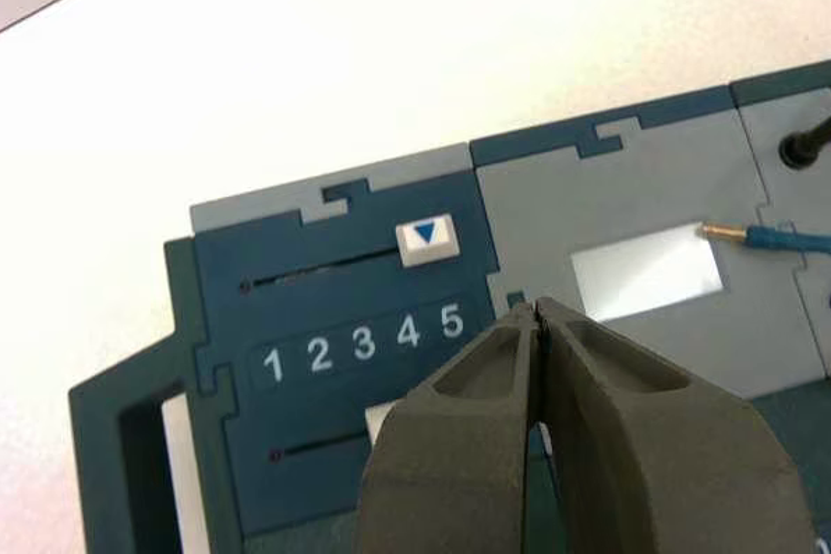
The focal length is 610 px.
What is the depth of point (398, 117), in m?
0.305
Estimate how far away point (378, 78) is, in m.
0.309
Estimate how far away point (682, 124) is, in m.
0.218
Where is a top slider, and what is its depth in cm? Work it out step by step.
Position in the image: (427, 239)
Edges: (399, 247), (455, 234)
Size in pixels = √((455 − 399)² + (247 − 234)²) = 57 px
Actual size ≈ 1.8 cm
Depth = focal length × actual size / size in pixels = 610 × 1.8 / 57 = 19.3 cm
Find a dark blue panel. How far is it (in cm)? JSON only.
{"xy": [325, 303], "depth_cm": 20.1}
